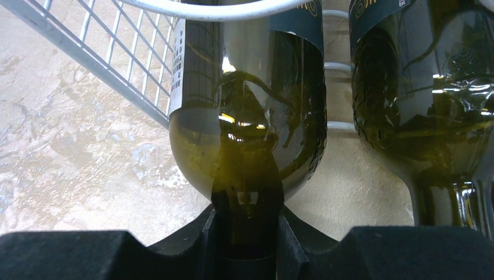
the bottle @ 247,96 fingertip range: 0.074 meters
